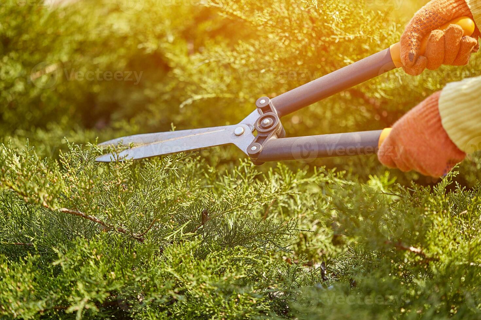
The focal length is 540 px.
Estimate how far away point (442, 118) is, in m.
0.633
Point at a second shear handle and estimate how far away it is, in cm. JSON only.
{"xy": [350, 75], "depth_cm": 78.5}
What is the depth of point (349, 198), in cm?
71.0
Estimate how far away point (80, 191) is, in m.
0.721
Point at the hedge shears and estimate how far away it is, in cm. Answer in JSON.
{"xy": [273, 114], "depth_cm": 79.7}
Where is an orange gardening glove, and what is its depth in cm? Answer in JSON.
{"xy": [420, 142], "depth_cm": 64.3}
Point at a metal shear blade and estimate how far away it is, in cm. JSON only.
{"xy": [183, 140], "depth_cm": 83.3}
